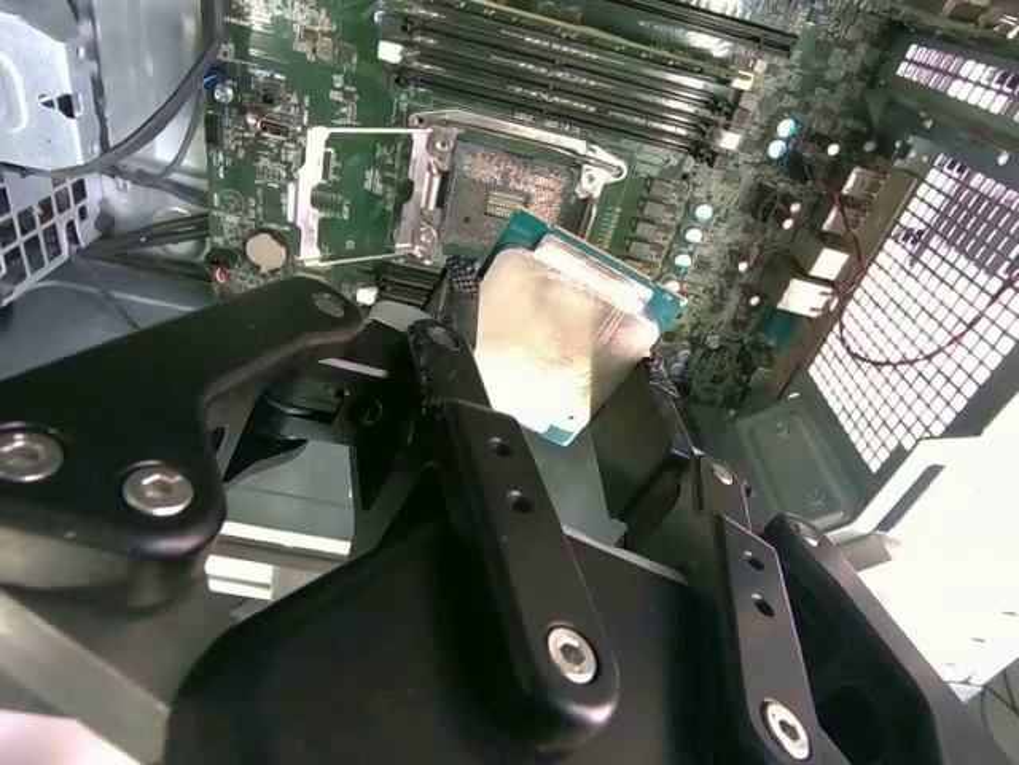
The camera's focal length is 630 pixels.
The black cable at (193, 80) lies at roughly 249 millimeters from the camera.
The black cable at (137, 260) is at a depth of 342 millimeters.
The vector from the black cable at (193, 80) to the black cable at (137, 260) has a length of 132 millimeters.
